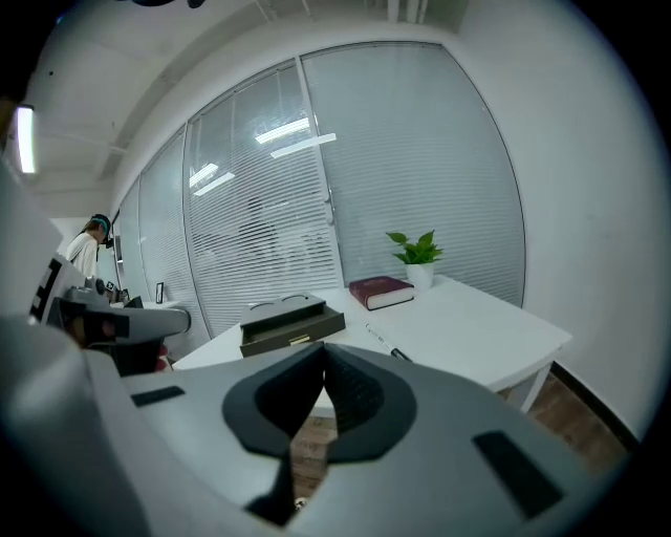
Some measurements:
What's the depth of point column 209, row 342 in this frame in cm? Round it.
35cm
How far back from the lens is the white pot in cm? Round it.
50cm
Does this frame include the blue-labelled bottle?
no
How far does the camera sit from point column 352, row 137 in cm? Round it.
65cm
